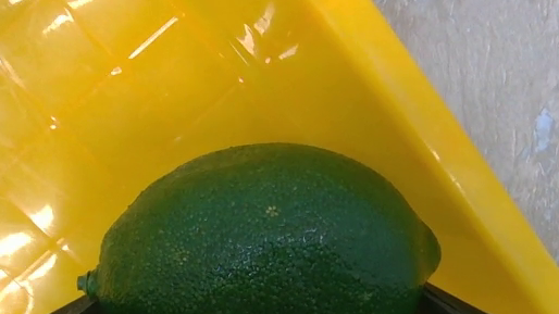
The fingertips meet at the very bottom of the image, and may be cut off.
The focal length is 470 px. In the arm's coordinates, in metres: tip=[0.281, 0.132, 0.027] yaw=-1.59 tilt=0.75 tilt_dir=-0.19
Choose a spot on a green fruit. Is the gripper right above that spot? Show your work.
Green fruit: at (272, 250)
Going straight down, the gripper lands at: (263, 304)
Gap right in the image ~ -0.004 m
Gap up in the image ~ 0.024 m
Image right, in the arm's axes = (cos(yaw), sin(yaw)) = (cos(-1.59), sin(-1.59)) = (-0.019, -1.000)
Image up, in the arm's axes = (-sin(yaw), cos(yaw)) = (1.000, -0.019)
Move = gap right * image right + gap up * image up = -0.004 * (-0.019, -1.000) + 0.024 * (1.000, -0.019) = (0.024, 0.004) m
Goal = tip + move = (0.281, 0.132) + (0.024, 0.004) = (0.305, 0.136) m
Distance to move = sqrt(0.024**2 + 0.004**2) = 0.024 m
Lined up (within 0.02 m)? 0.024 >= 0.02, so no
